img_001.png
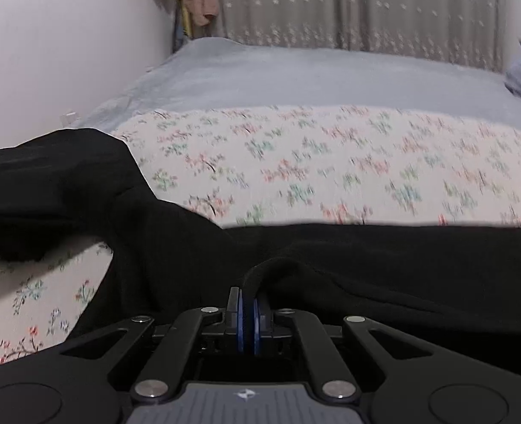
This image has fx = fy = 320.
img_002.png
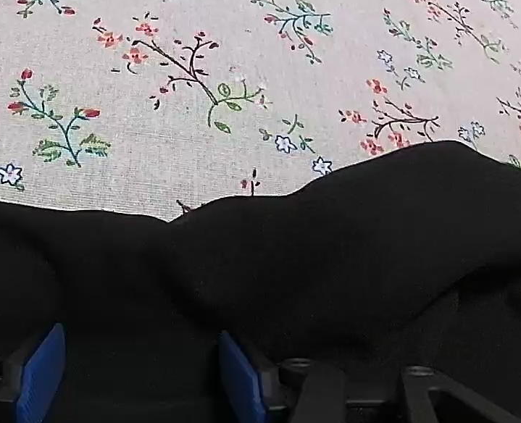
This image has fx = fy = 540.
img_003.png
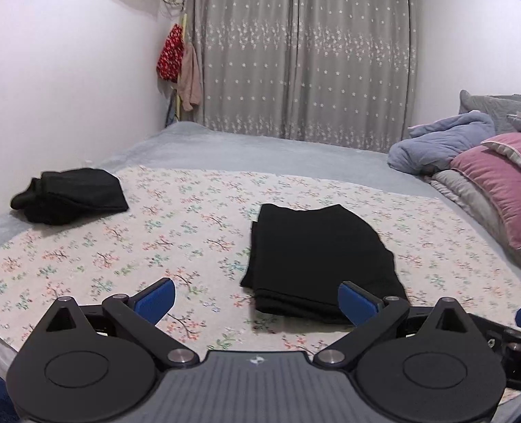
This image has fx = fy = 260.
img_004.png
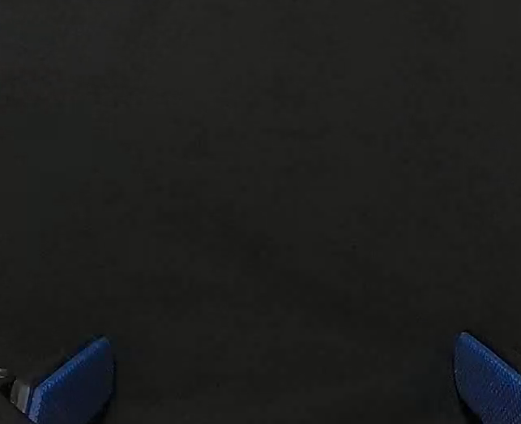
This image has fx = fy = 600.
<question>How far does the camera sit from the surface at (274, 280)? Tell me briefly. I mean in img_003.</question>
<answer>That's 31.9 centimetres.</answer>
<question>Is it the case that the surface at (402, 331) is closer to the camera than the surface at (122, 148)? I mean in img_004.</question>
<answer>yes</answer>
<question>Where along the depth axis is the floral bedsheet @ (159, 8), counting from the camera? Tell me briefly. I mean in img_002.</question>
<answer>I'd estimate 22.2 centimetres.</answer>
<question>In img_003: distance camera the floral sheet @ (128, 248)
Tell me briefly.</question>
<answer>Roughly 38.5 centimetres.</answer>
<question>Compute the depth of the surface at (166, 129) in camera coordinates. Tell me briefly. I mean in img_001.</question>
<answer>About 48.3 centimetres.</answer>
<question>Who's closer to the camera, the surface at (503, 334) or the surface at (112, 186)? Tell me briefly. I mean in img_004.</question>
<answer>The surface at (503, 334), by the look of it.</answer>
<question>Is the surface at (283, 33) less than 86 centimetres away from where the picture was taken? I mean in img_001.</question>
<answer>no</answer>
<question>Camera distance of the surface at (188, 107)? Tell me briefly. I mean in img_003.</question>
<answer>221.8 centimetres, roughly.</answer>
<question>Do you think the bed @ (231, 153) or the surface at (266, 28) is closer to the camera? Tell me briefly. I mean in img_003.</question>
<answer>The bed @ (231, 153) is closest.</answer>
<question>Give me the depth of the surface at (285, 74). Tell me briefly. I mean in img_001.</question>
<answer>Looks like 73.4 centimetres.</answer>
